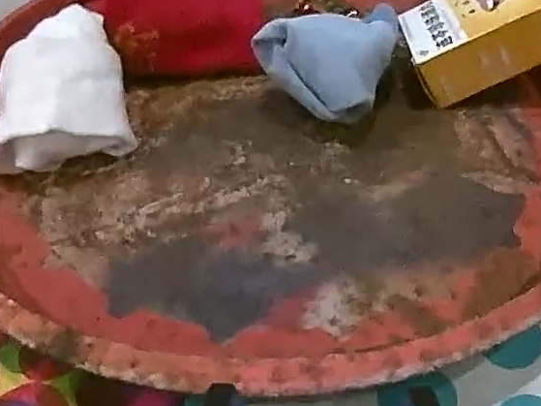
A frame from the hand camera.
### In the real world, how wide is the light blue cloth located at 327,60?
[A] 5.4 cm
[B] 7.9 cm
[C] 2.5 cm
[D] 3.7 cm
A

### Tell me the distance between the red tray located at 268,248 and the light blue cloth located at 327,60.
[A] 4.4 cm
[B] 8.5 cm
B

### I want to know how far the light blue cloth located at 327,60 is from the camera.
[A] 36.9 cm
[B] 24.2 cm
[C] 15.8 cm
B

